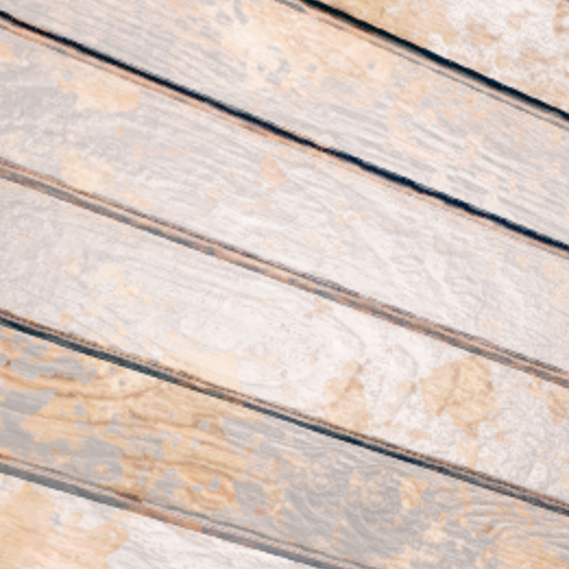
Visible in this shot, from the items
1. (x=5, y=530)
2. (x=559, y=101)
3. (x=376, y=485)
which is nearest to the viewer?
(x=5, y=530)

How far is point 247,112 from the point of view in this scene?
1.15 metres

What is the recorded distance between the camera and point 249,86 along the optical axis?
116 centimetres

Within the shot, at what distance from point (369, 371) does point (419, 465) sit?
186mm

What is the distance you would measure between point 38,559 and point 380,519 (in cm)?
55

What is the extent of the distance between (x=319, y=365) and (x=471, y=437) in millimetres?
295

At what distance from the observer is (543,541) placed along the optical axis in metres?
1.19

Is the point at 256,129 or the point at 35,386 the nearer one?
the point at 35,386

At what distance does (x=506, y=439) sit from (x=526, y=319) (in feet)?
0.69

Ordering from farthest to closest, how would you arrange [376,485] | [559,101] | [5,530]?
[559,101] → [376,485] → [5,530]

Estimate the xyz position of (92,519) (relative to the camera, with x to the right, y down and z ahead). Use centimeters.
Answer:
(-30, 38, 107)

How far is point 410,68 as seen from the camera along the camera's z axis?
1.22m

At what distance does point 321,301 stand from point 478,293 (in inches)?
10.8

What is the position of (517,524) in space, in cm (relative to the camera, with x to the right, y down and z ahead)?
(41, 43, 118)

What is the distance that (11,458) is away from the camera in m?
1.04

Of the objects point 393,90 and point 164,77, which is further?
point 393,90

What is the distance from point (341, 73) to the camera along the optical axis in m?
1.19

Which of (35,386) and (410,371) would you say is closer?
(35,386)

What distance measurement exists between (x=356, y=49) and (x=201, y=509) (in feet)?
2.62

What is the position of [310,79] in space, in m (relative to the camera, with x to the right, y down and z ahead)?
(0.04, -0.33, 1.18)

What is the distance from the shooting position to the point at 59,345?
109cm

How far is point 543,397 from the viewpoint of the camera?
1.21m

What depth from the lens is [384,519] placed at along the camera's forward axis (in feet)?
3.74
